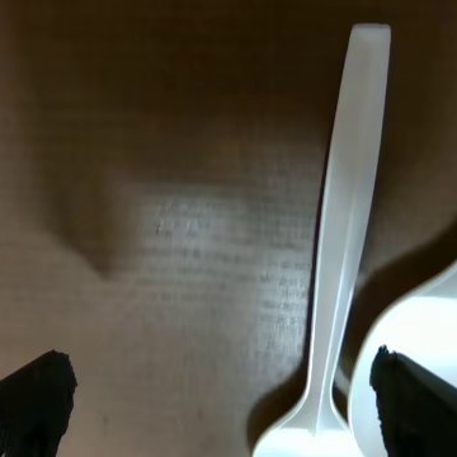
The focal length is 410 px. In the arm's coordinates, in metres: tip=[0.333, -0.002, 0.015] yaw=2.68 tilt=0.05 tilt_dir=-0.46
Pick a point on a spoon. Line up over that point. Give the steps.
Spoon: at (439, 325)
Where the gripper would land: (220, 305)
Error right in the picture ~ 0.059 m
Error up in the picture ~ 0.002 m
Picture right, in the arm's axes = (cos(yaw), sin(yaw)) = (cos(2.68), sin(2.68)) = (-0.895, 0.445)
Picture up, in the arm's axes = (-sin(yaw), cos(yaw)) = (-0.445, -0.895)
Move = error right * picture right + error up * picture up = 0.059 * (-0.895, 0.445) + 0.002 * (-0.445, -0.895) = (-0.054, 0.024) m
Goal = tip + move = (0.333, -0.002) + (-0.054, 0.024) = (0.279, 0.022) m
Length of the move = sqrt((-0.054)**2 + 0.024**2) = 0.059 m
Already lined up (within 0.02 m)? 0.059 >= 0.02, so no
